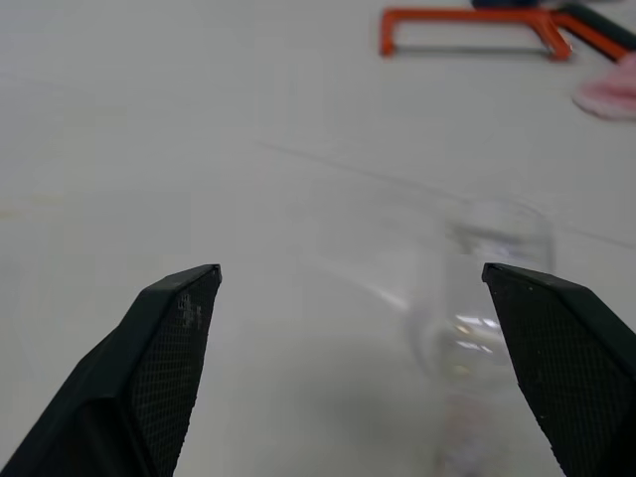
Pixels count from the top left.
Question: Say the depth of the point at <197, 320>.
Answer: About 8.6 cm.

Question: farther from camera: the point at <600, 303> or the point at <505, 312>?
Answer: The point at <505, 312> is more distant.

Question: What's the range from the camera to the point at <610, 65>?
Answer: 40.0 cm.

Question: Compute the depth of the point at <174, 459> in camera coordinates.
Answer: About 7.1 cm from the camera.

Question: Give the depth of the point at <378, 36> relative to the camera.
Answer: It's about 41.4 cm away.

